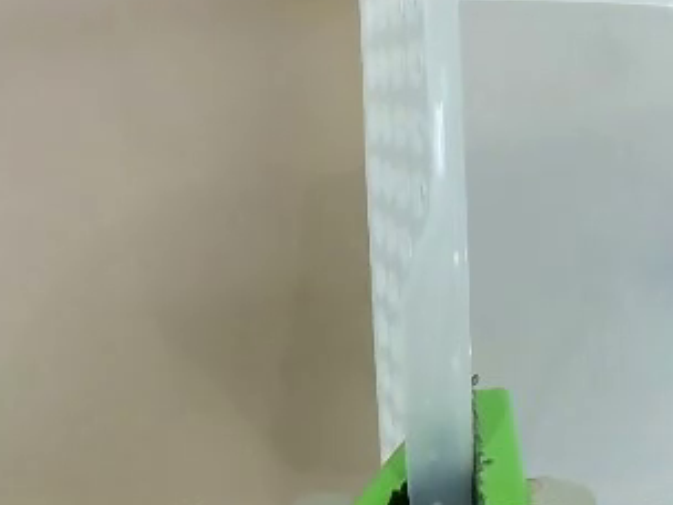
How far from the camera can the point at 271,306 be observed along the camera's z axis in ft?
0.81

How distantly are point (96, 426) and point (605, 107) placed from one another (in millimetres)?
191

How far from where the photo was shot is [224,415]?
255mm

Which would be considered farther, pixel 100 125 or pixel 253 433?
pixel 253 433

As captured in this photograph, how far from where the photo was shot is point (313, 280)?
0.808ft

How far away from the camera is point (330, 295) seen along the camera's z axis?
0.25m

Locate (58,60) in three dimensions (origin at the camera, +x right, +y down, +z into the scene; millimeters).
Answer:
(-84, -56, 226)

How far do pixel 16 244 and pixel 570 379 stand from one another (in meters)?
0.18

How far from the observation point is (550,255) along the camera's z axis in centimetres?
23.8

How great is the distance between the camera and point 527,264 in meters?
0.24

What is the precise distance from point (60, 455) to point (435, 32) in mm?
201

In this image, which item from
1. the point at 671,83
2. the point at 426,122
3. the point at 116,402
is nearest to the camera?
the point at 426,122

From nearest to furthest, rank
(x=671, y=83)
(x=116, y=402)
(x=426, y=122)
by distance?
(x=426, y=122)
(x=671, y=83)
(x=116, y=402)

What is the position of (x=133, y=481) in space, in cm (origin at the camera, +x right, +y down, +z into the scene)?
(-6.9, 7.7, 25.9)

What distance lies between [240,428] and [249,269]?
2.11 inches

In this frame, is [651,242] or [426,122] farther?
[651,242]

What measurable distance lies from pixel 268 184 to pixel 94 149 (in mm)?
54

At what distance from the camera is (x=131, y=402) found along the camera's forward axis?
0.25 meters

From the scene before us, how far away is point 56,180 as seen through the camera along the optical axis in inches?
9.22

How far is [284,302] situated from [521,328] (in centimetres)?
7.3

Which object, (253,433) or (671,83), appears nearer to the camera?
(671,83)

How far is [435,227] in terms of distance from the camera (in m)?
0.13

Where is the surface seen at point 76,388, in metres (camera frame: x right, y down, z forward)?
(-0.085, 0.044, 0.250)
